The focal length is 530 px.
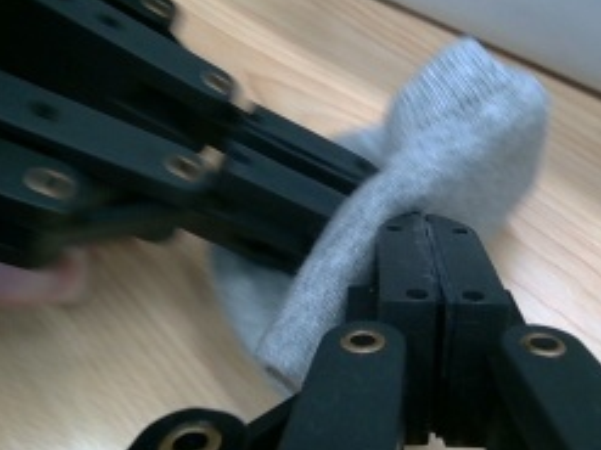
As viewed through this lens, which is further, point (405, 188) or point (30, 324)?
point (30, 324)

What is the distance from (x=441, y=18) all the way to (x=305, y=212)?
0.137 metres

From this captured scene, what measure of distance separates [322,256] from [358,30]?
0.145m

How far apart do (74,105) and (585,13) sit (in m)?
0.143

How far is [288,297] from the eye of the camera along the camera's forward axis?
9.2cm

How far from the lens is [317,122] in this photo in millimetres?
181

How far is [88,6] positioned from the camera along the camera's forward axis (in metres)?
0.101

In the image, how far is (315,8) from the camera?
0.734ft

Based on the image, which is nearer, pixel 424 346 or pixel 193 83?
pixel 424 346

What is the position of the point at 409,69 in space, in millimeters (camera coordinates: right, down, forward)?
(40, -57, 191)

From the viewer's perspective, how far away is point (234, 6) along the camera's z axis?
234 millimetres

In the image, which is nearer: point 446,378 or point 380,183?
point 446,378

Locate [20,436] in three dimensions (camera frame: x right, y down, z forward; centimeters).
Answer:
(-6.4, 4.9, 13.2)

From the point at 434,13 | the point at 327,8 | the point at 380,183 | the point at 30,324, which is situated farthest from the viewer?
the point at 327,8

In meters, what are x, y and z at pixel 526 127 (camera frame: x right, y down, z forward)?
(0.041, -0.018, 0.092)

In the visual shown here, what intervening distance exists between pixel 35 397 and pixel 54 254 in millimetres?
59

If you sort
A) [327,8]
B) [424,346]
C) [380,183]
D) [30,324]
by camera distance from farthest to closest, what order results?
[327,8]
[30,324]
[380,183]
[424,346]

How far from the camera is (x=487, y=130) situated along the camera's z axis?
90 mm

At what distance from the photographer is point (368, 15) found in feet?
0.705

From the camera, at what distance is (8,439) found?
0.132m

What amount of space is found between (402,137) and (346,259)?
0.025 meters

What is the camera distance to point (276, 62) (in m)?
0.205

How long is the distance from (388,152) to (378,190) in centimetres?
1.3
